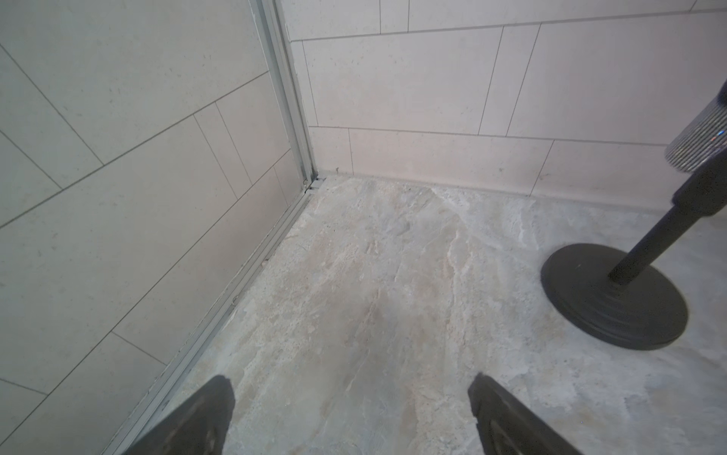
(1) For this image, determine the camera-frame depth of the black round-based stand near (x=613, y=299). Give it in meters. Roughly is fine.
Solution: 0.25 m
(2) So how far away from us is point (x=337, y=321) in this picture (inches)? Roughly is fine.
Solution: 11 in
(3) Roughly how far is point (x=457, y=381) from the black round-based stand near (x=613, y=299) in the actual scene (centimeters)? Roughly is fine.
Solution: 18 cm
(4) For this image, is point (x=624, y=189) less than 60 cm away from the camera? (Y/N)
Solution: Y
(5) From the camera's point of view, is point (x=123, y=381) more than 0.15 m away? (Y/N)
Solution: Y
